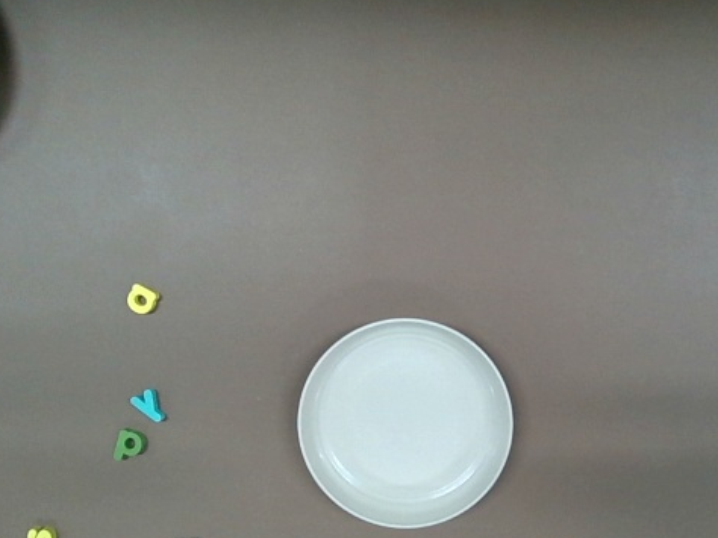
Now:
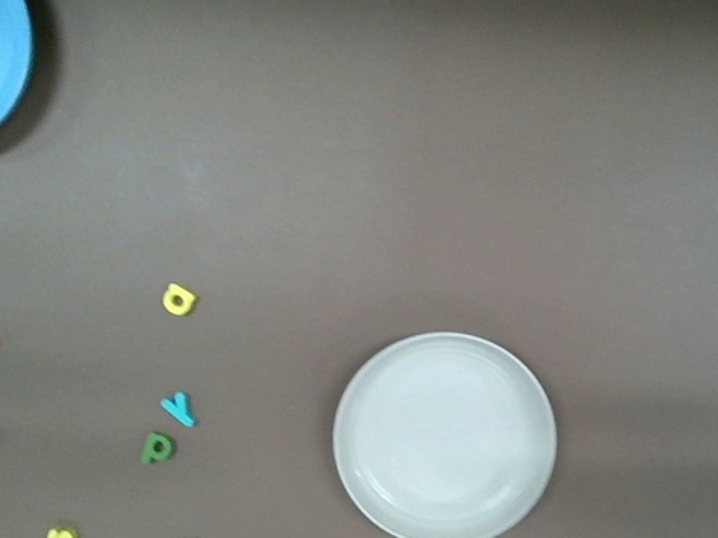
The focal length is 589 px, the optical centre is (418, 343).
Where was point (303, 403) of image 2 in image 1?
[268, 395]
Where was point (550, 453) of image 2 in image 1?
[509, 434]
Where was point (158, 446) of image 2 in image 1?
[129, 442]
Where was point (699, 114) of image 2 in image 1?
[637, 95]
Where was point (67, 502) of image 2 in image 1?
[45, 501]
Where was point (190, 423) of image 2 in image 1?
[159, 419]
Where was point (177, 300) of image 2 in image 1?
[141, 300]
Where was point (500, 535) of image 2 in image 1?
[466, 514]
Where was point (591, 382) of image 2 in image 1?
[546, 361]
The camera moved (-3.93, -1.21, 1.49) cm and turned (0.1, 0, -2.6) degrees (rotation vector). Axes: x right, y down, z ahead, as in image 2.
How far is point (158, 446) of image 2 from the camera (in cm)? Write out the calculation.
In image 1: (129, 442)
Lens distortion: small
With the camera's turn undone = (129, 442) rotated by (-0.1, 0, 2.6) degrees = (125, 430)
Shift in x = 125 - 158 = -33 px
Pixels from centre = 125 - 418 = -293 px
Depth = (focal length · move right - pixels from centre · move ahead) / shift = (589 · (-3.93) - (-293) · 1.49) / (-33) = (-2314.77 - (-436.57)) / (-33) = -1878.2 / (-33) = 56.9 cm
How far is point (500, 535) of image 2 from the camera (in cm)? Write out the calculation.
In image 1: (466, 514)
Lens distortion: small
With the camera's turn undone = (466, 514) rotated by (-0.1, 0, 2.6) degrees = (458, 517)
Shift in x = 458 - 500 = -42 px
Pixels from centre = 458 - 418 = 40 px
Depth = (focal length · move right - pixels from centre · move ahead) / shift = (589 · (-3.93) - 40 · 1.49) / (-42) = (-2314.77 - 59.6) / (-42) = -2374.37 / (-42) = 56.5 cm
